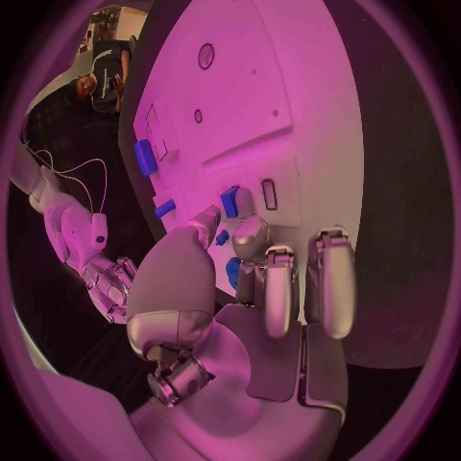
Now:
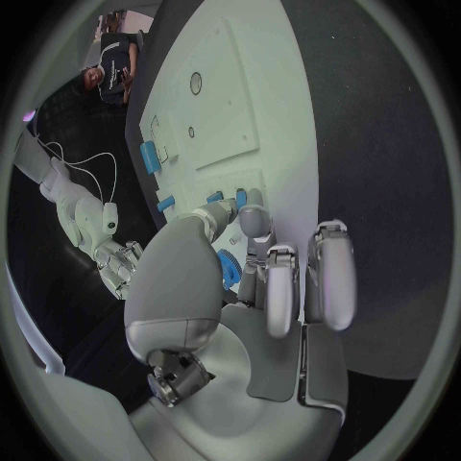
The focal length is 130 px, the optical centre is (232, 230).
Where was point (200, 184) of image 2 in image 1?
[208, 180]
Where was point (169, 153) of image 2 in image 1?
[169, 147]
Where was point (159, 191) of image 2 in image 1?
[157, 196]
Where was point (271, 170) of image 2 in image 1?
[307, 153]
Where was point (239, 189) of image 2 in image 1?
[265, 180]
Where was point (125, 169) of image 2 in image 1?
[119, 179]
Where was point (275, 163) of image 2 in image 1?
[312, 145]
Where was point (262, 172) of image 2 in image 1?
[295, 156]
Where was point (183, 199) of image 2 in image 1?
[186, 201]
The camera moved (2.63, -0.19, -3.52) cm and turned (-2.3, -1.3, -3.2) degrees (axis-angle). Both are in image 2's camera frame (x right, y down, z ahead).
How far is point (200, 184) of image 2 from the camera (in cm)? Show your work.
In image 1: (208, 180)
Lens distortion: too large to triangulate
Estimated depth: about 19.1 cm
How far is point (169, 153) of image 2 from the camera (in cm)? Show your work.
In image 1: (169, 147)
Lens distortion: too large to triangulate
Estimated depth: about 19.4 cm
